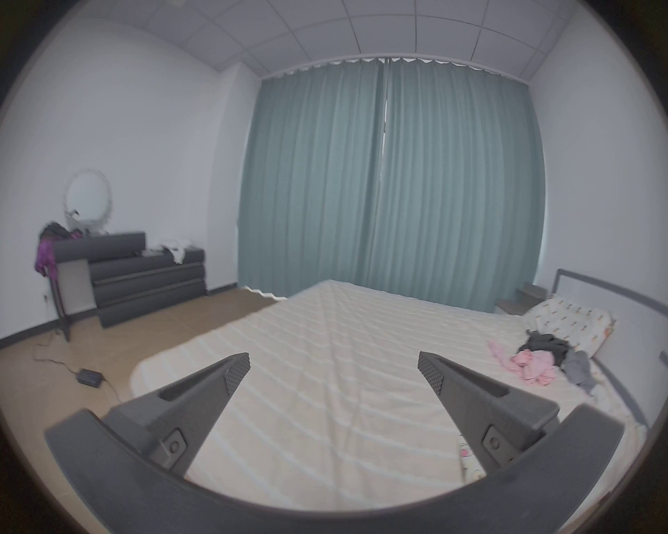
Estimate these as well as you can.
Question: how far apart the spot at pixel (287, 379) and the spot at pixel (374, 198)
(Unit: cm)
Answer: 151.4 centimetres

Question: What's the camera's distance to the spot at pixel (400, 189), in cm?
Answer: 145.8 centimetres

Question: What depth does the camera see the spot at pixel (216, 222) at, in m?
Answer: 1.780 metres

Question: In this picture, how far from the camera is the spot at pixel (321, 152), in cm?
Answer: 162.6 centimetres

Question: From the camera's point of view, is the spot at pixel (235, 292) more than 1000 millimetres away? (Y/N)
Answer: Y

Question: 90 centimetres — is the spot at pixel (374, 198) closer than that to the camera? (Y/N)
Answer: N

